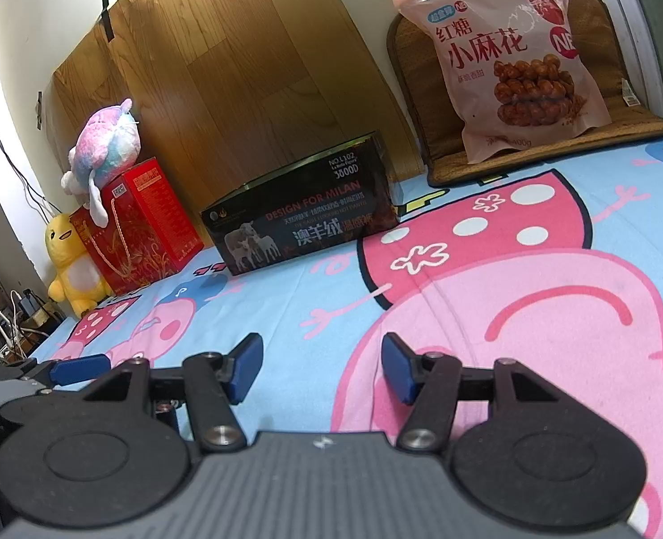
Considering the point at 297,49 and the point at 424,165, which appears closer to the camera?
the point at 297,49

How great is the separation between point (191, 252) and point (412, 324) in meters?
0.50

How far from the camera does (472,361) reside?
139mm

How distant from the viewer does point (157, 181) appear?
20.56 inches

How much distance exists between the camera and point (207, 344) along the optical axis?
0.26 m

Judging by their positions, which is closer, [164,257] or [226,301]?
[226,301]

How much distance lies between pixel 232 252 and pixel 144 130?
1.216 ft

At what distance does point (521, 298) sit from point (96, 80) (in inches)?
30.18

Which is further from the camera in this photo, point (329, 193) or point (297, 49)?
point (297, 49)

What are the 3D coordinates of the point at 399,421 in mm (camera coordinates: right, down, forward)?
(29, 65, 131)

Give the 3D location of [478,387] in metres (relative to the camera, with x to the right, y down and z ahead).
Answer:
(0.044, 0.035, 0.087)

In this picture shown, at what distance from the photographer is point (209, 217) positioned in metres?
0.35

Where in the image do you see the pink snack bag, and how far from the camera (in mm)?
(516, 63), 272 mm

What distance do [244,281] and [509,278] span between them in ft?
0.86

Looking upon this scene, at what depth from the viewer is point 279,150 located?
49.4cm

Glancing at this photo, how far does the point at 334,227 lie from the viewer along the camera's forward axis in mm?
318

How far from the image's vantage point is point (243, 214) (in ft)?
1.10

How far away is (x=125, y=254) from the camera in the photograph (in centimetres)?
52.6

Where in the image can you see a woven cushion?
[632, 130]
